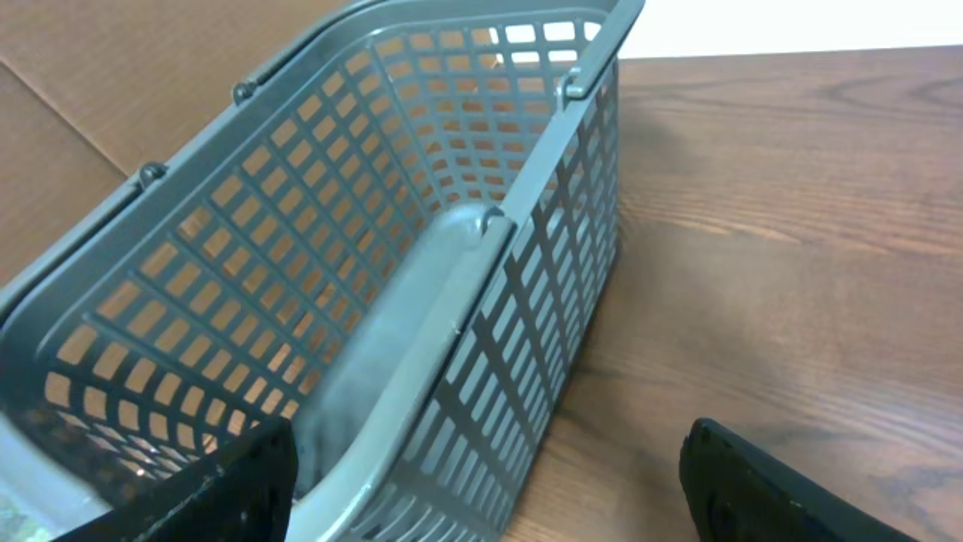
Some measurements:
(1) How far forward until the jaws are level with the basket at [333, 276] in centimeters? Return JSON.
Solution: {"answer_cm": 35.9}
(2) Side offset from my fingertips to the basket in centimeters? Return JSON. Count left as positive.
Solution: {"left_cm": 14.9}
